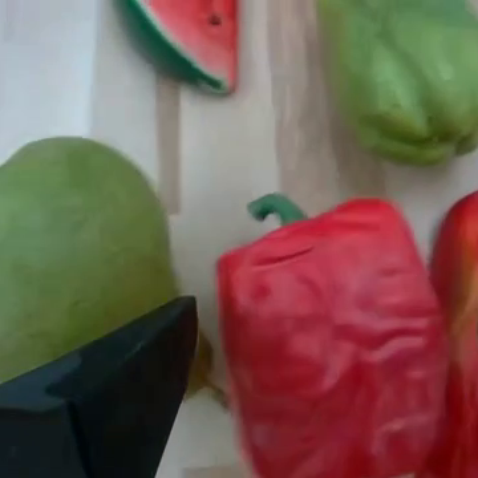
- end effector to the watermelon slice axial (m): 0.122
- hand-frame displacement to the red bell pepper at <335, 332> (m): left: 0.001, down: 0.002, back: 0.005
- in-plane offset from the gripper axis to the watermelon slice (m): left: 0.062, up: 0.078
